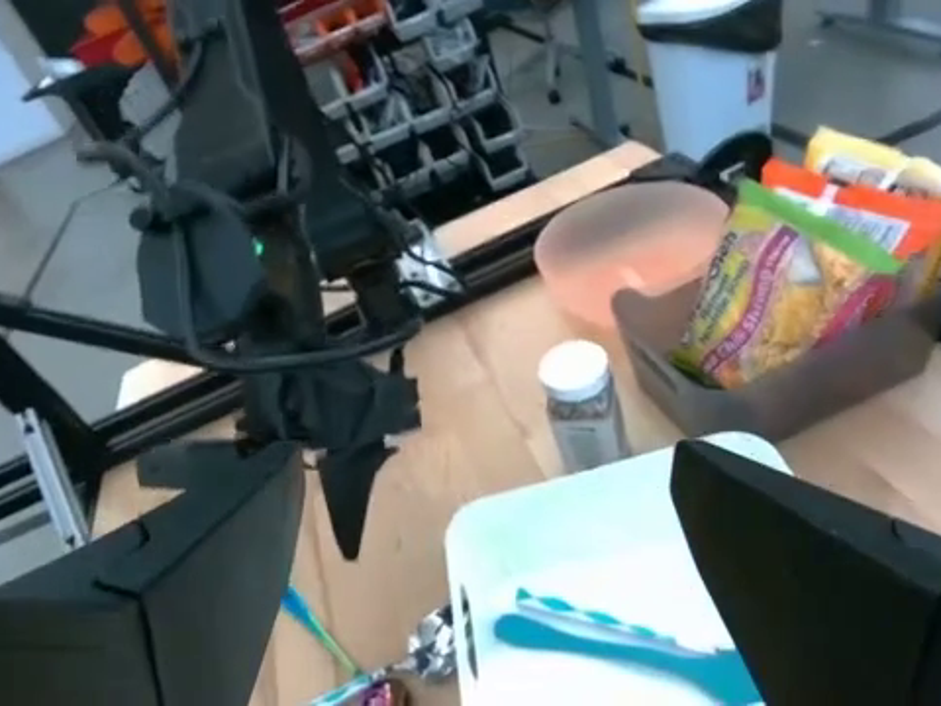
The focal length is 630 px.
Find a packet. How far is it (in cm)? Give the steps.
Pixel: (794, 275)
Opposite edges: (707, 271), (836, 334)
Size in pixels = √((836 − 707)² + (334 − 271)²) = 144 px
Real size ≈ 9.9 cm
Depth = focal length × real size ÷ size in pixels = 630 × 9.9 ÷ 144 = 43.3 cm
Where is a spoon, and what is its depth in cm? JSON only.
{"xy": [428, 663], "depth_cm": 40.0}
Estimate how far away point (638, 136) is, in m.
2.533
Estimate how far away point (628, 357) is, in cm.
55.3
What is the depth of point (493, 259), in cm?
71.3
